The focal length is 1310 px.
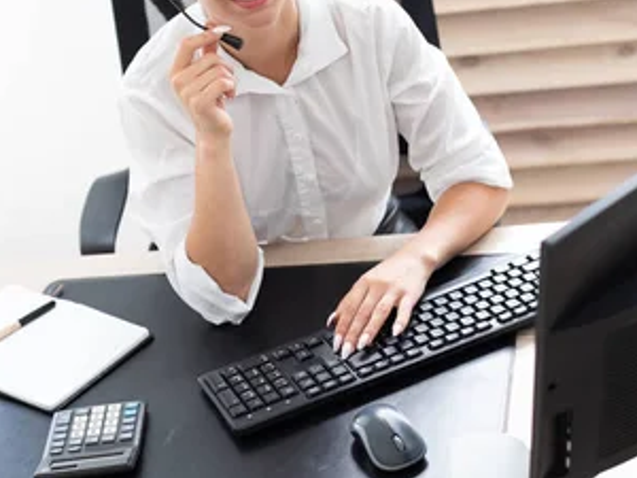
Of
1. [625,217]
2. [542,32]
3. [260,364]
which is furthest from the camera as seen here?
[542,32]

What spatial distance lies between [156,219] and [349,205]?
0.28 m

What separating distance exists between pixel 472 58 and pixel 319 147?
35.1 inches

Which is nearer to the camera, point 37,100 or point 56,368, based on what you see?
point 56,368

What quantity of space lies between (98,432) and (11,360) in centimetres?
22

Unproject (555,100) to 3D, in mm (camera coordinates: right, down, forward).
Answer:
(465, -271, 2540)

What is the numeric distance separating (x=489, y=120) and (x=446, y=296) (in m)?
1.19

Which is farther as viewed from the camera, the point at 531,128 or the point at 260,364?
the point at 531,128

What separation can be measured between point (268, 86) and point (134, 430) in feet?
1.69

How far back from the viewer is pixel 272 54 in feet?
5.46

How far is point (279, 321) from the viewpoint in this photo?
1.49m

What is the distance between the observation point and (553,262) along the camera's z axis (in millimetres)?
887

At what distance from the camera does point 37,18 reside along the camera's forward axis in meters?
2.55

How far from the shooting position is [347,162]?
67.7 inches

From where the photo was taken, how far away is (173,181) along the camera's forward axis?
1600mm

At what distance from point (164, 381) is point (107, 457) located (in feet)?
0.50

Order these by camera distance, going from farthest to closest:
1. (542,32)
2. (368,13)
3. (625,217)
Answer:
(542,32)
(368,13)
(625,217)

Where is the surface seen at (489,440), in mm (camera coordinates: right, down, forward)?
(149, 175, 1134)

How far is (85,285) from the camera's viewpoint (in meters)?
1.64

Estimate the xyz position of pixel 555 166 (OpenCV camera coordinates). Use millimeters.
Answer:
(480, -146, 2624)

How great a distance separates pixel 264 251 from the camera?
1.64 metres

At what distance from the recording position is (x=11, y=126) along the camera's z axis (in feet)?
8.78

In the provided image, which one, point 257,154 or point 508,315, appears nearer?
point 508,315
